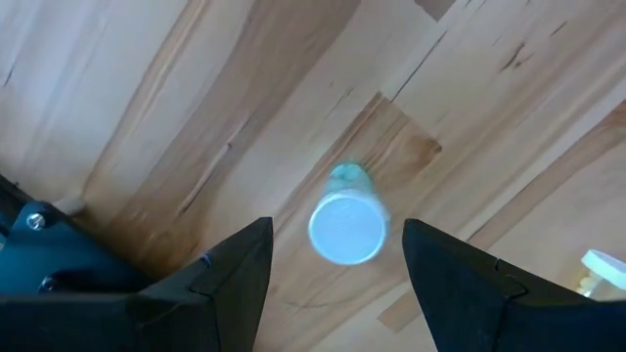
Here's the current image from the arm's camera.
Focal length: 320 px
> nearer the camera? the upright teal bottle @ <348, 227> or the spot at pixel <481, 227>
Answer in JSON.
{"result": "upright teal bottle @ <348, 227>"}
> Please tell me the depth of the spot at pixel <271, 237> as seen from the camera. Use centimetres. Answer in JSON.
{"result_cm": 10.1}
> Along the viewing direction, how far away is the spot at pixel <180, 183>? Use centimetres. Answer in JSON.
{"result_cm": 18.3}
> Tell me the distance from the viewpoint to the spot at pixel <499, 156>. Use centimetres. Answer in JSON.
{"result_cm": 16.0}
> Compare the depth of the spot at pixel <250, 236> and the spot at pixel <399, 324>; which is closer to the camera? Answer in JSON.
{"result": "spot at pixel <250, 236>"}
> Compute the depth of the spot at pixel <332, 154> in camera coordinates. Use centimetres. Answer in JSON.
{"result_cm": 16.9}
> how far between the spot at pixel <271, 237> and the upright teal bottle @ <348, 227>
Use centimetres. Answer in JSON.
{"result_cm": 2.7}
